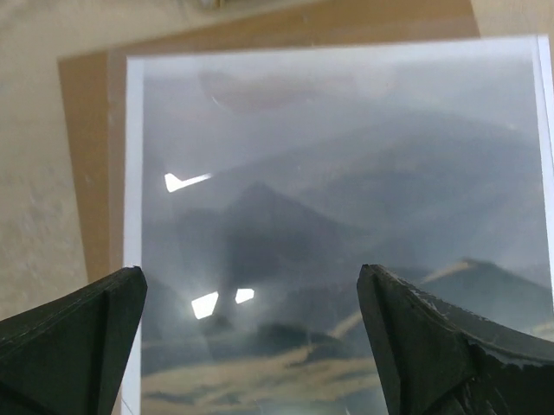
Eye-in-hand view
Query: Given 10 cm, is the brown board at [86, 130] nearer the camera than that? Return a boolean.
Result: False
Query: Let me know the depth of the spot at [281, 127]. A rough figure will do. Answer in a sentence.
Result: The spot at [281, 127] has a depth from the camera of 26 cm.
Query: distance camera the spot at [205, 248]
A rough figure will do. Answer in a sentence.
Result: The camera is separated from the spot at [205, 248] by 26 cm.
Query: distance camera the spot at [184, 79]
A rough figure will do. Answer in a sentence.
Result: From where the picture was taken, the spot at [184, 79] is about 27 cm away.
